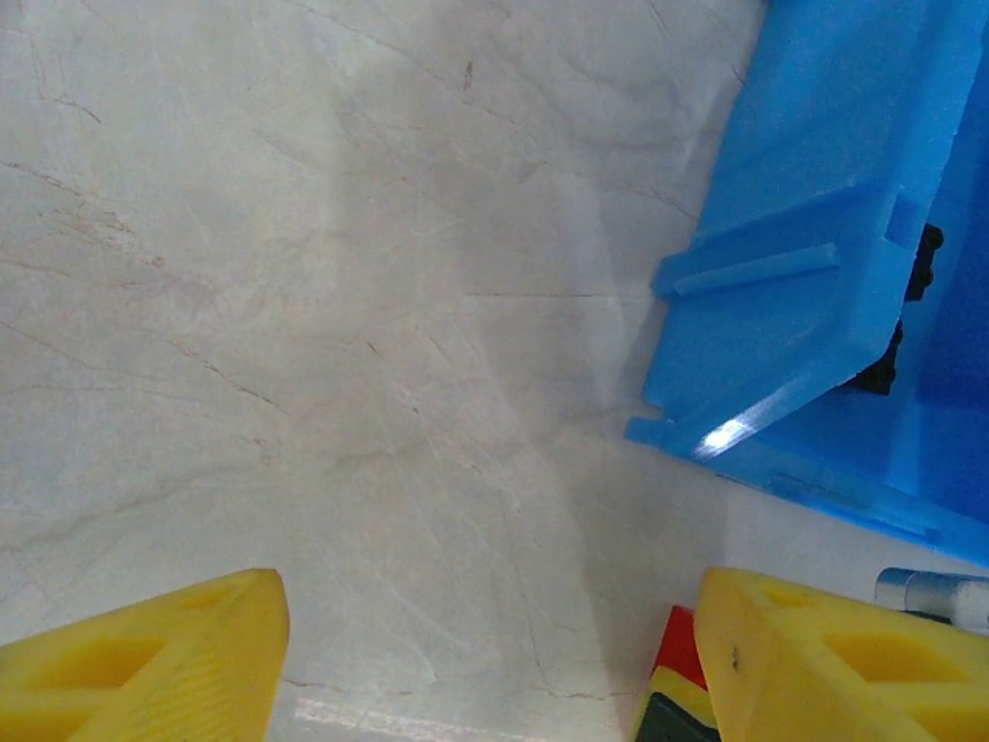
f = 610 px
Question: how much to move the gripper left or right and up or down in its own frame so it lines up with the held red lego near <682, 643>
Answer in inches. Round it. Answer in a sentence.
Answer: The in-plane displacement from the gripper axis to the held red lego near <682, 643> amounts to 3 in right and 5 in down.

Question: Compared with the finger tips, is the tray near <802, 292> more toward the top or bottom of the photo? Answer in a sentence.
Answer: The tray near <802, 292> is closer to the top edge than the finger tips.

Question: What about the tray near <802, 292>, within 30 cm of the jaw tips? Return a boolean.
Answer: true

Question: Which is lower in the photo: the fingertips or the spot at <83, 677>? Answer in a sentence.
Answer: In the photo, the spot at <83, 677> appears lower than the fingertips.

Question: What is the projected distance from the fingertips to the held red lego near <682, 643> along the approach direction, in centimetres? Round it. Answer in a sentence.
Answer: Along where the gripper points, the separation between its tips and the held red lego near <682, 643> is 10 cm.

